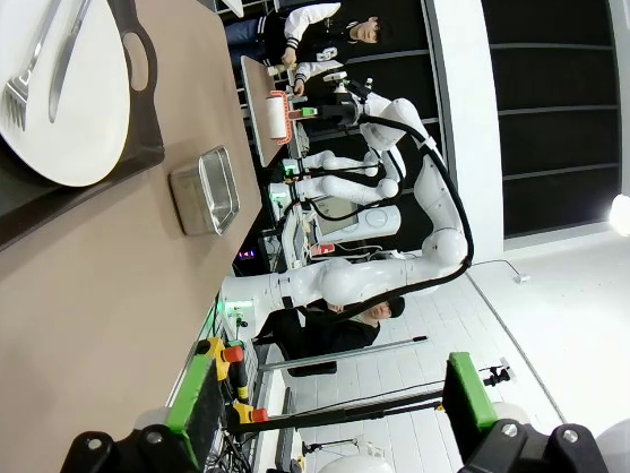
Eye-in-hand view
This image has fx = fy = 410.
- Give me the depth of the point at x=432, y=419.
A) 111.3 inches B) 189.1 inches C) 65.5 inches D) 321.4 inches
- A) 111.3 inches
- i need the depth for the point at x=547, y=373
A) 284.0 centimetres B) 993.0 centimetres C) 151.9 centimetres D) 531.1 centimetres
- A) 284.0 centimetres
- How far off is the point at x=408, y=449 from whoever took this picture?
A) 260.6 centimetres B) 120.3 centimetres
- A) 260.6 centimetres
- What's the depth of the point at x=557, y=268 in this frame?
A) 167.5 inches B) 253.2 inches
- A) 167.5 inches
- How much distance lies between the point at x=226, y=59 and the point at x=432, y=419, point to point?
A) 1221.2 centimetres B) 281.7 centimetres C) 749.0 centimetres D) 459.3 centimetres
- B) 281.7 centimetres
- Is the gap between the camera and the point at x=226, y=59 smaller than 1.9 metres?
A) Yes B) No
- A) Yes
